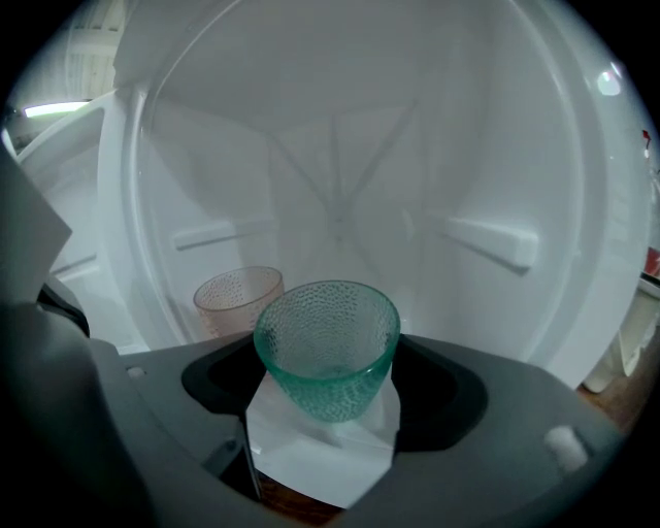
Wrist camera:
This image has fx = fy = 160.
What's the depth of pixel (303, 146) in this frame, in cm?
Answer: 17.3 centimetres
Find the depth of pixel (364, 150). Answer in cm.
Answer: 15.2 centimetres
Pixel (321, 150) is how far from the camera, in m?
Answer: 0.168 metres
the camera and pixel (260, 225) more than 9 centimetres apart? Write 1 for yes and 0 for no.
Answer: 1
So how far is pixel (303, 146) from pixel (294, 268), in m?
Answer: 0.174 metres
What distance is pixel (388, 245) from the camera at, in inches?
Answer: 7.0 inches
